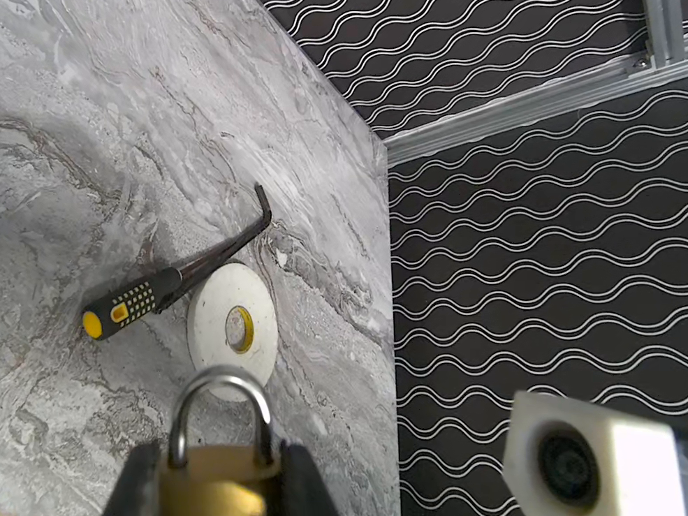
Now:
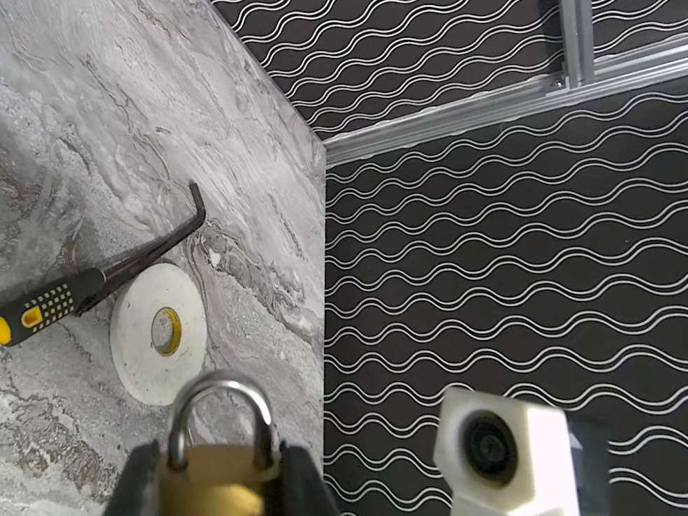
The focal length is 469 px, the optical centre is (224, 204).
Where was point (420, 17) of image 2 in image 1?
[483, 6]
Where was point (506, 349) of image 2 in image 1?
[596, 349]
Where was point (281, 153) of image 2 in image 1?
[341, 153]
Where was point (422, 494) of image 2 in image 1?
[508, 503]
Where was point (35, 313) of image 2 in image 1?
[122, 309]
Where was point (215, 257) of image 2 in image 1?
[282, 257]
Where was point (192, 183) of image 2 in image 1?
[257, 186]
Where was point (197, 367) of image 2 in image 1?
[269, 366]
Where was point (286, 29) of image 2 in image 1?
[343, 29]
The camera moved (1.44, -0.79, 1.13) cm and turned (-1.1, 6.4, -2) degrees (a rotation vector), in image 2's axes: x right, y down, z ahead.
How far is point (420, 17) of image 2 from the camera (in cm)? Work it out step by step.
In image 1: (483, 6)
Lens distortion: small, but non-square pixels can throw off triangulation
Depth by eye ~ 66.3 cm
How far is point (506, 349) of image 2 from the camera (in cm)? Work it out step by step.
In image 1: (596, 349)
Lens distortion: small, but non-square pixels can throw off triangulation
Depth by eye ~ 62.1 cm
